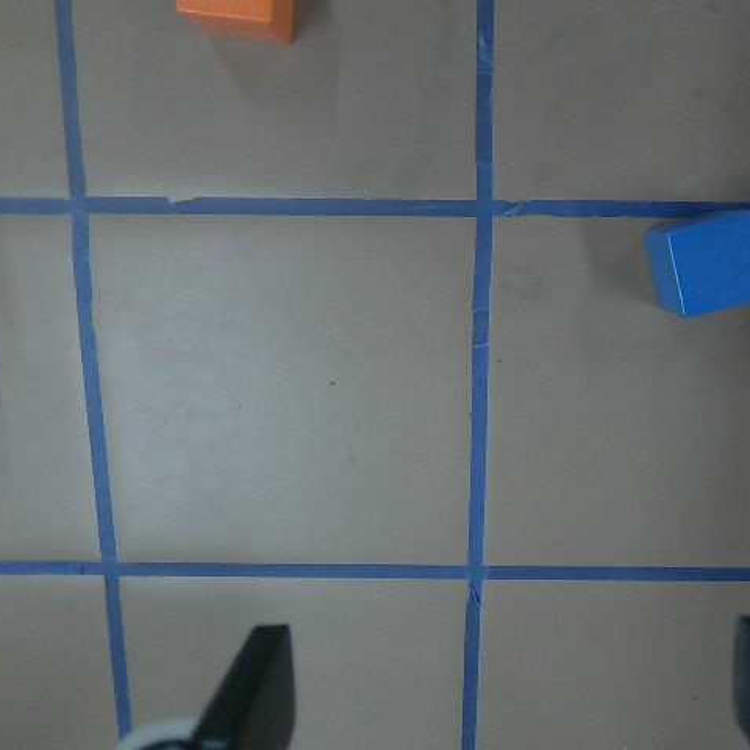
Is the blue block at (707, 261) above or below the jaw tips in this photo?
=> Above
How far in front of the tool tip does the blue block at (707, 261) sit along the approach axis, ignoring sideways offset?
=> 0.250 m
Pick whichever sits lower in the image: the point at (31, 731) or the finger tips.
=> The point at (31, 731)
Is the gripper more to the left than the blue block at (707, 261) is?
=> Yes
